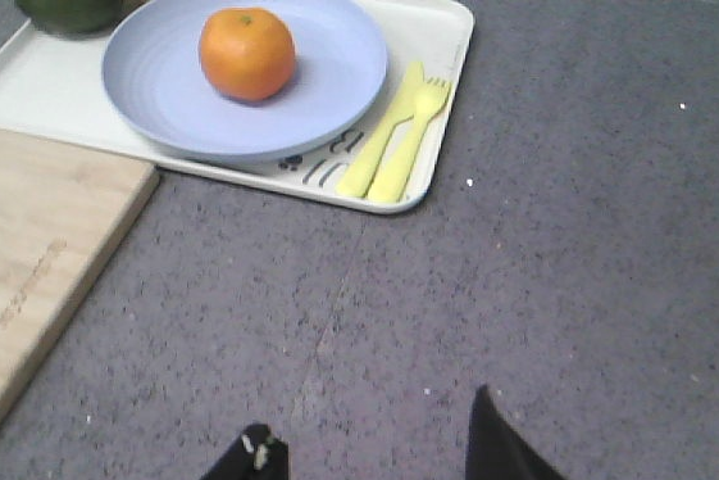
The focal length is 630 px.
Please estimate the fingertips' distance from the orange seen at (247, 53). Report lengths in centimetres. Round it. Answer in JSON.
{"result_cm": 41}
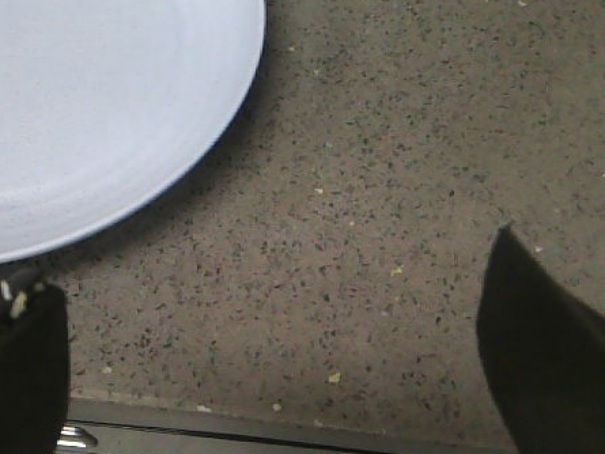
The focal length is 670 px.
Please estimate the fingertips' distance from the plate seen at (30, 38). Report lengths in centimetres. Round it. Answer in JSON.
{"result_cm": 23}
